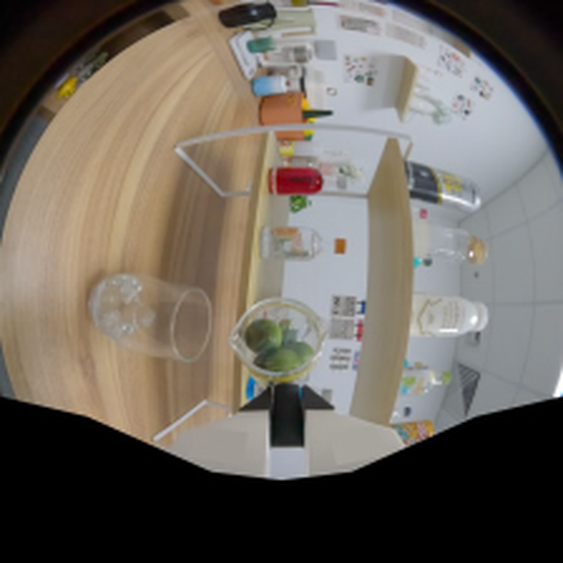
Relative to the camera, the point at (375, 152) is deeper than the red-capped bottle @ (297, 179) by 0.917 meters.
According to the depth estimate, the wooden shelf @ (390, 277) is 0.252 meters from the camera.
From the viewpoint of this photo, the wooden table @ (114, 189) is 0.180 meters away.
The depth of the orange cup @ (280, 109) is 0.565 meters.
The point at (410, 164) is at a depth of 0.215 meters.
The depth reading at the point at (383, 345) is 0.251 meters.
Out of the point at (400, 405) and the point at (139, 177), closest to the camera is the point at (139, 177).
